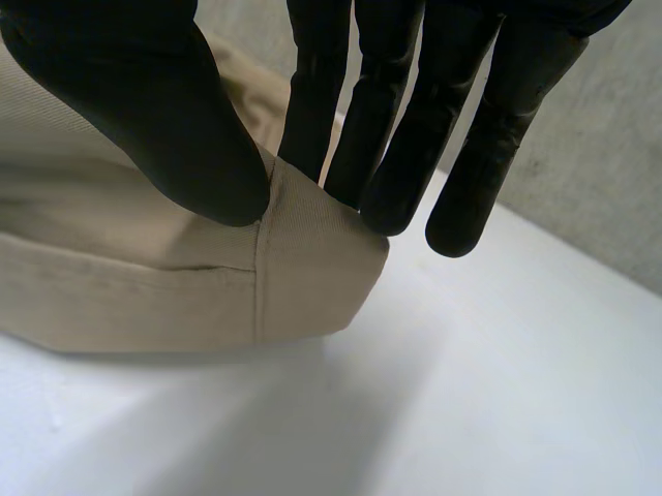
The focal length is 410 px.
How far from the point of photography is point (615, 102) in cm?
52.6

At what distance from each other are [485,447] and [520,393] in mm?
63

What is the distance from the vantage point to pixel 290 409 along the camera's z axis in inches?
7.19

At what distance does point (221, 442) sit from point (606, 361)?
1.082ft

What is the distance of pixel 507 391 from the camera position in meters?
0.25

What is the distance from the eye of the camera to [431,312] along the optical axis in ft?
0.95

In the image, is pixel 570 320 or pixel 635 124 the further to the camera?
pixel 635 124

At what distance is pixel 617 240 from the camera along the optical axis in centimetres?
56.5

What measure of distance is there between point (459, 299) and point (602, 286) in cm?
29.5

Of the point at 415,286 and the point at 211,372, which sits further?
the point at 415,286

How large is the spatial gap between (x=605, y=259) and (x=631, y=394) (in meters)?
0.33

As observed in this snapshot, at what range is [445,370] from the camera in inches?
9.62

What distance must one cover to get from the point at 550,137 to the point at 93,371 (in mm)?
618

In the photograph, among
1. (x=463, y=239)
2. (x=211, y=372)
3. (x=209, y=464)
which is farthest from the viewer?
(x=211, y=372)

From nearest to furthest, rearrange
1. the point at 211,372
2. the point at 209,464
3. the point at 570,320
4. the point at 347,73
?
the point at 209,464
the point at 211,372
the point at 570,320
the point at 347,73

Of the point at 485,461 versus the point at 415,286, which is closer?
the point at 485,461

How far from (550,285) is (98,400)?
42.7cm

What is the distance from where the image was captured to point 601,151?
54.7cm

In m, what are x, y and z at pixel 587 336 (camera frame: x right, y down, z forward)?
(0.234, 0.083, 0.364)

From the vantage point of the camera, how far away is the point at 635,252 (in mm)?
556

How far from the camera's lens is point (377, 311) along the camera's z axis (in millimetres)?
266

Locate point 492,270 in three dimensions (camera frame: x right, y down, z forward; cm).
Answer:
(16.3, 2.5, 40.0)

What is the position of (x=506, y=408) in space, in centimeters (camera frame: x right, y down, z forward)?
(10.5, 9.7, 23.8)
